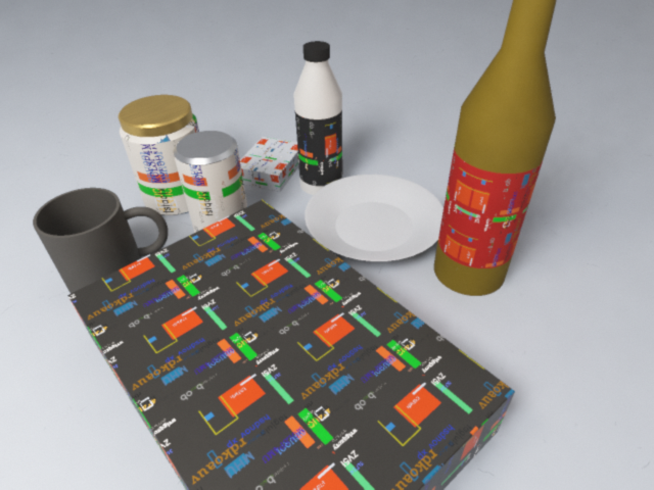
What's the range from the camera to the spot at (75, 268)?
471 millimetres

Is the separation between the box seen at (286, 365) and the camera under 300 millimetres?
No

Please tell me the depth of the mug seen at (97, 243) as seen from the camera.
461 millimetres

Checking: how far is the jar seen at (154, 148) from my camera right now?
542 millimetres

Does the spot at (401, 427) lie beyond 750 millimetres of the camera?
No

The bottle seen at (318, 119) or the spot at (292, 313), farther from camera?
The bottle seen at (318, 119)

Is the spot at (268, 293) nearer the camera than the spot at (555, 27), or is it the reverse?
The spot at (268, 293)

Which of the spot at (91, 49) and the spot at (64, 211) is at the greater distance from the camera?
The spot at (91, 49)

